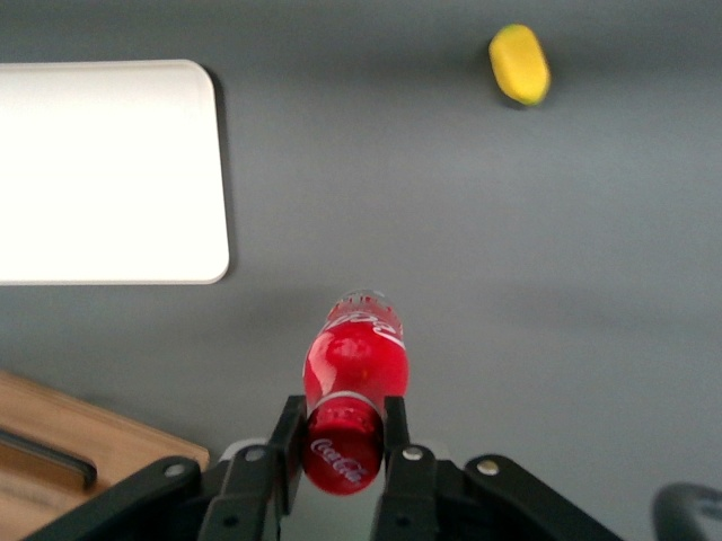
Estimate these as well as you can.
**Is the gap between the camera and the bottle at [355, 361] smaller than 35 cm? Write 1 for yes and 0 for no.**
1

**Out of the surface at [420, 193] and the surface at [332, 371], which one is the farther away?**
The surface at [420, 193].

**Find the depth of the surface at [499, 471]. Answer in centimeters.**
Around 9.8 cm.

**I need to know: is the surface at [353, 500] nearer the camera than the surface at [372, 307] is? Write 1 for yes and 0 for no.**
0

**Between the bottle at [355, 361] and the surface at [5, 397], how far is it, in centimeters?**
Around 63.5 cm.

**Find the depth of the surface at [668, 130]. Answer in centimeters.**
Around 50.2 cm.

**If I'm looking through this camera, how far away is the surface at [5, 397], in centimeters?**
Around 57.4 cm.

